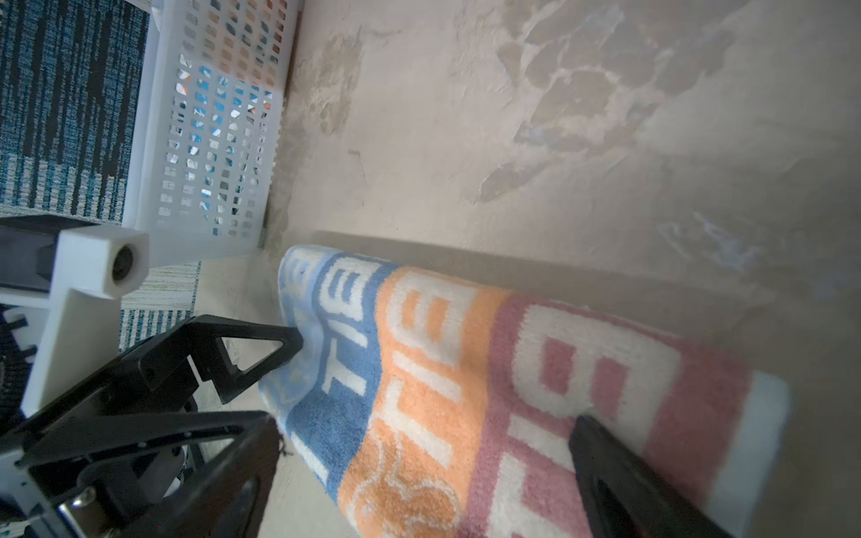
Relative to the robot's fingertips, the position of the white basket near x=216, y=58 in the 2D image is higher.
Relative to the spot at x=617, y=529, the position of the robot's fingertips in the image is higher.
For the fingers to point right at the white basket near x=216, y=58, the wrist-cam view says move up.
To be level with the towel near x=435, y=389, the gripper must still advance 0.03 m.
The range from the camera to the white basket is 0.26 m.
